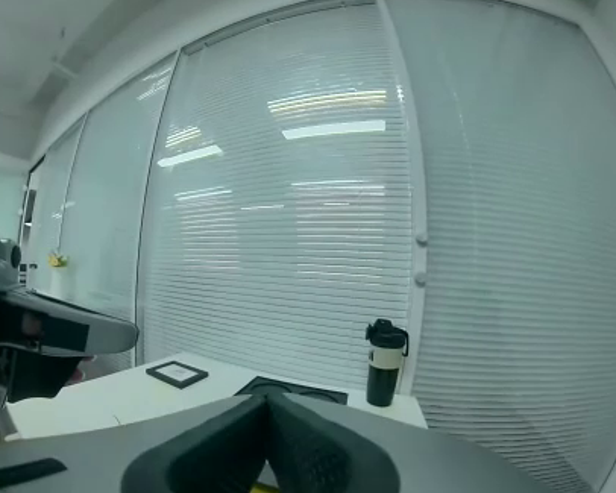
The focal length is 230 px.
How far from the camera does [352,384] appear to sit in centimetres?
57.4

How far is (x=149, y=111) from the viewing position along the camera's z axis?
0.972 metres

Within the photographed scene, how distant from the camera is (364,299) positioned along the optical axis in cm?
60.9

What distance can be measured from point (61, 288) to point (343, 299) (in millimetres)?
1805

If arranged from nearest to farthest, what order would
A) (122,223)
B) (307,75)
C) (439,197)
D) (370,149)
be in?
(439,197), (370,149), (307,75), (122,223)

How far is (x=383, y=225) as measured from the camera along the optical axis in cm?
63.0

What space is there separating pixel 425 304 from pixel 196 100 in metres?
1.179

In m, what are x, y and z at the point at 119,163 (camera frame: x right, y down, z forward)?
(-0.986, -0.487, 0.971)

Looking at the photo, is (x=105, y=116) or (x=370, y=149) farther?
(x=105, y=116)

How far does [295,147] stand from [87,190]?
134.2 cm

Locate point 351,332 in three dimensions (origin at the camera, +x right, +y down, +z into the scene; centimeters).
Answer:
(12.3, 23.4, 60.3)

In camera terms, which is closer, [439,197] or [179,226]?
[439,197]

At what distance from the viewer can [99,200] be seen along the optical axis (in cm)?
97.8

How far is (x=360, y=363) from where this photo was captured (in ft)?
1.910

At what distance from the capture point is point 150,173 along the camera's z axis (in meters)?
0.885

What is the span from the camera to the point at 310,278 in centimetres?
65.3

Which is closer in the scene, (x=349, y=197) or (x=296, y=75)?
(x=349, y=197)

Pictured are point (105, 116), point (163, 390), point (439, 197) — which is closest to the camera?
point (163, 390)

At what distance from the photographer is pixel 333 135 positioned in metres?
0.705

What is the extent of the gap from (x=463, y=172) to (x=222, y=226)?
0.759 m

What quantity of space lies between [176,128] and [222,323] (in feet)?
2.878

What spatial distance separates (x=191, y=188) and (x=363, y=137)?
62.9 centimetres

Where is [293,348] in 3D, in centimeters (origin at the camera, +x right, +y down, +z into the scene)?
(-3.8, 29.8, 63.0)
